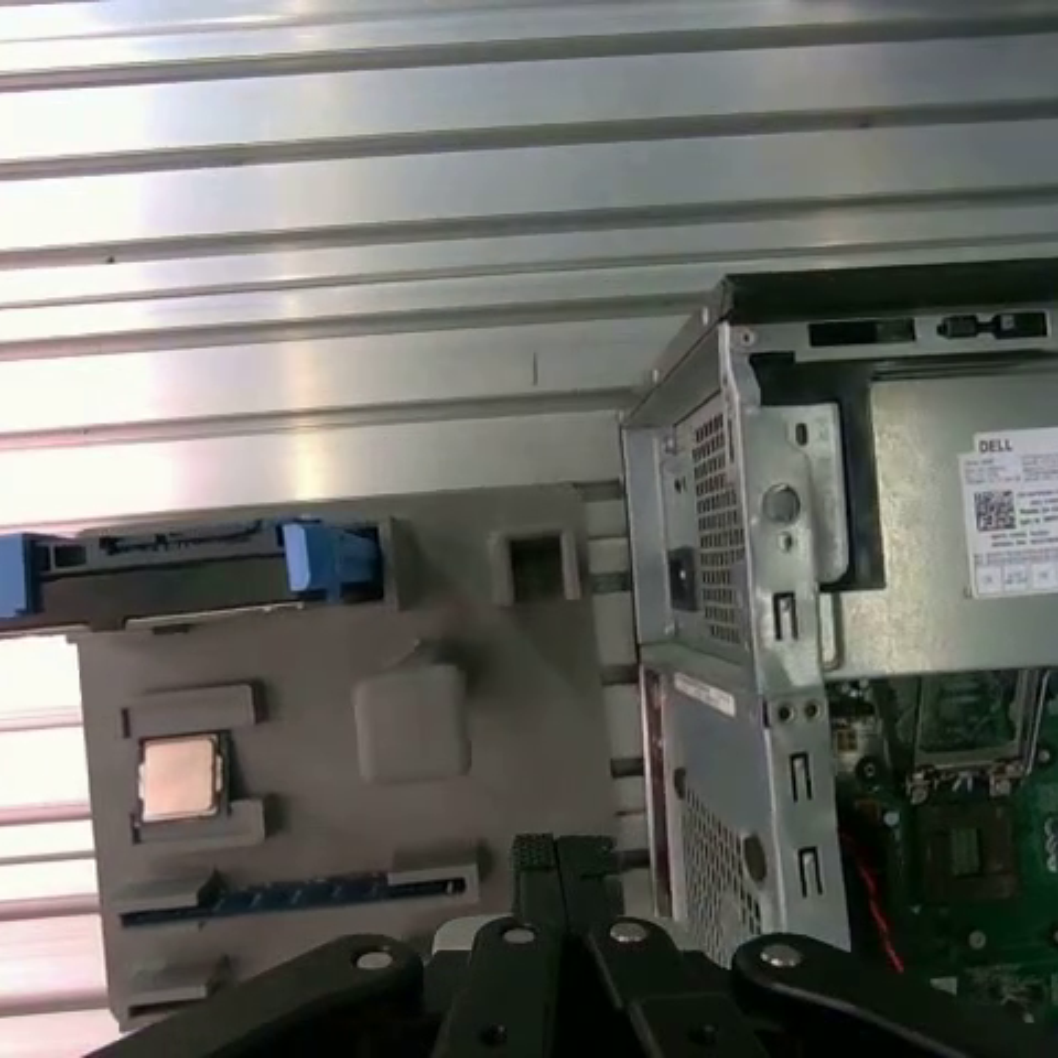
Input: Give me the depth of the processor chip. Roughly is fine.
Output: Its depth is about 355 mm.
Input: Looking at this photo, what's the depth of the memory stick? Roughly is fine.
Output: It's roughly 352 mm from the lens.
Input: will need to grip the processor chip, how wide is it
Roughly is fine.
Output: My estimate is 34 mm.
Input: From this vantage point, how far off is the disk? Roughly is fine.
Output: 221 mm or so.
